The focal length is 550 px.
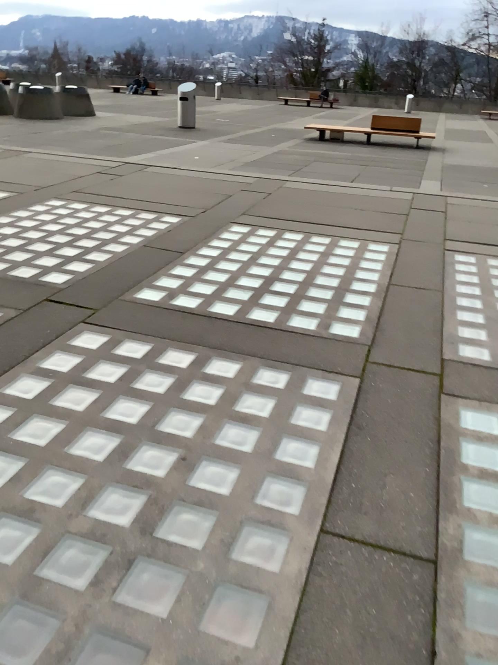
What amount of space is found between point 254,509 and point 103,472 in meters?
0.61

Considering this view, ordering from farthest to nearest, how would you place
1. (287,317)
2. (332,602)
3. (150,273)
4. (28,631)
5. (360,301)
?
(150,273)
(360,301)
(287,317)
(332,602)
(28,631)

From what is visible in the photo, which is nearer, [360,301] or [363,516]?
[363,516]

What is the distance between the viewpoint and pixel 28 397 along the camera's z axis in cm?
259

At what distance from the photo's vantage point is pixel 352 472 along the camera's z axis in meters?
2.22

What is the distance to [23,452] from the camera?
2.23 meters

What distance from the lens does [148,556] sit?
181 cm

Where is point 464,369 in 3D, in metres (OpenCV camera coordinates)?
(1.18, 0.24, 3.03)

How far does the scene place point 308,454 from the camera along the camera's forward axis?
2.33m

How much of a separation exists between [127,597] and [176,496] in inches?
17.4

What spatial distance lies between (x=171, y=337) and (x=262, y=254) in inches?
65.5

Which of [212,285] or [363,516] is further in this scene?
[212,285]

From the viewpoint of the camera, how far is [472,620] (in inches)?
64.8

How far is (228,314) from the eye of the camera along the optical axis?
3570mm

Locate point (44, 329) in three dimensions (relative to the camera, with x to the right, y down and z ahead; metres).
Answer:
(-1.20, 0.03, 3.25)

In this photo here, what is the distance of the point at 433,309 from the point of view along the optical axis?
150 inches

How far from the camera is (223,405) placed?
265cm

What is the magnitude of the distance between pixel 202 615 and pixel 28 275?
3100 mm

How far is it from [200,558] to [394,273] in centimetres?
314

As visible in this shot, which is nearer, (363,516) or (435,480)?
(363,516)

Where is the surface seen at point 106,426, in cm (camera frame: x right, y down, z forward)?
(-62, 44, 243)

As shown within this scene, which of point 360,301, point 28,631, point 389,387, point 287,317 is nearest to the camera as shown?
point 28,631

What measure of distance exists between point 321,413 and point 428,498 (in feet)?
2.14
